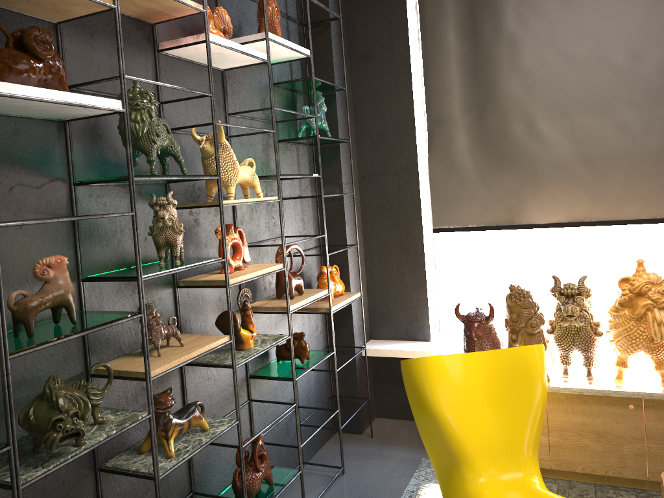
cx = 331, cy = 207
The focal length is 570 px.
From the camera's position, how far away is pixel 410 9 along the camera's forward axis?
3904 mm

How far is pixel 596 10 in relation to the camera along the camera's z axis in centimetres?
339

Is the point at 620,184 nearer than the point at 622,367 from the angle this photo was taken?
No

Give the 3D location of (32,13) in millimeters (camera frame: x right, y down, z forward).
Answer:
(-974, -628, 1862)

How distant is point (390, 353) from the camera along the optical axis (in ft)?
12.5

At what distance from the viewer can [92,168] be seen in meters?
2.08

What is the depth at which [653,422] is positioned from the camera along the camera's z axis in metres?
2.84

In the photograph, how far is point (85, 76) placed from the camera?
208 cm

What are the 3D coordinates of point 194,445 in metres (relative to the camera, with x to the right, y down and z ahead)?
(-0.51, 0.89, 2.13)

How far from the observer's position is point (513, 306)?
3020mm

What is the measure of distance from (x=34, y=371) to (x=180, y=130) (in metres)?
1.17

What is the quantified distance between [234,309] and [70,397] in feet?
4.07

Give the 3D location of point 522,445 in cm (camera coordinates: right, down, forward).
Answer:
(80, 100, 241)

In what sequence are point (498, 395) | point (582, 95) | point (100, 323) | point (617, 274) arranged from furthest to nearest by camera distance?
point (617, 274) > point (582, 95) > point (498, 395) > point (100, 323)

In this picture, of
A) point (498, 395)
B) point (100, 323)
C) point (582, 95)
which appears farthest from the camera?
point (582, 95)

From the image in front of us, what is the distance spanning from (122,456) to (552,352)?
250cm

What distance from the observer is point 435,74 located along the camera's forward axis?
3789 mm

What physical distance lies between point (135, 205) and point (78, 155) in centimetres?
34

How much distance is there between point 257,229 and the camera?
3109mm

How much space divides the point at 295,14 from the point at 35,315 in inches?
104

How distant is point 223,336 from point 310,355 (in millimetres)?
984

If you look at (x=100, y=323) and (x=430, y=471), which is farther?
(x=430, y=471)

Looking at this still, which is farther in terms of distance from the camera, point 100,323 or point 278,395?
point 278,395
